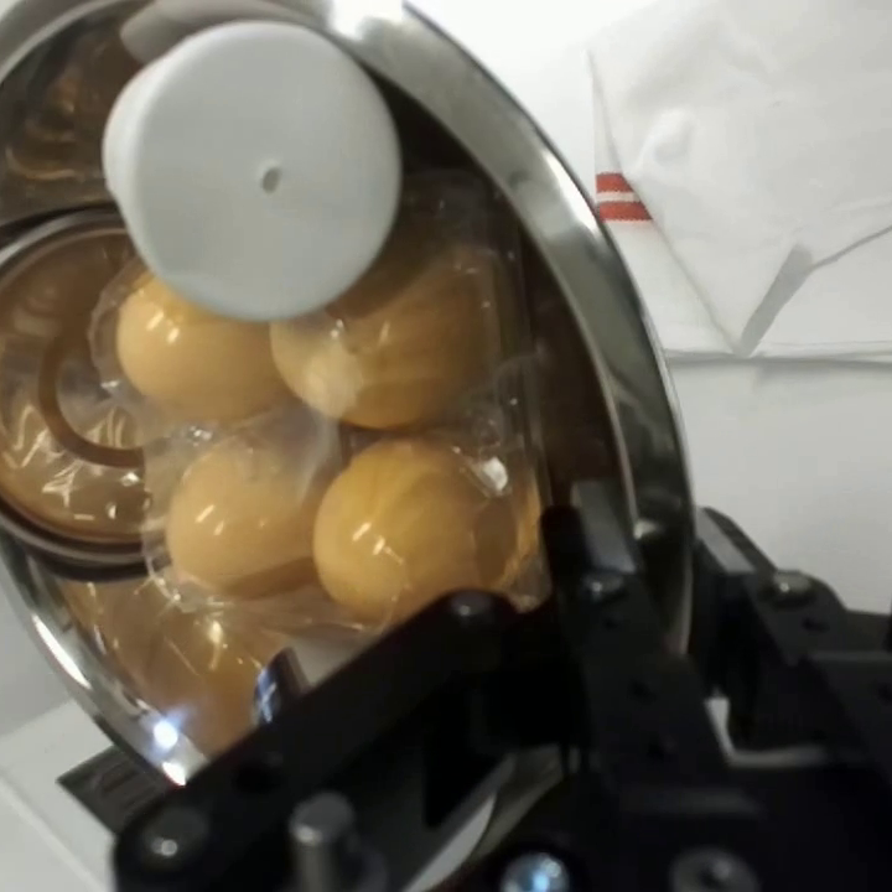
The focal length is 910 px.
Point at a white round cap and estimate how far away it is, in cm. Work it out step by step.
Location: (248, 138)
Endpoints: (134, 244), (380, 96)
Apparent span = √((380 − 134)² + (244 − 96)²) = 287 px
Physical span ≈ 4.5 cm
Distance from the camera = focal length × physical span / apparent span = 910 × 4.5 / 287 = 14.3 cm
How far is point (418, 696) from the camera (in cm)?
10.3
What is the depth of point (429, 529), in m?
0.185
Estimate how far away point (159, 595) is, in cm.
24.0
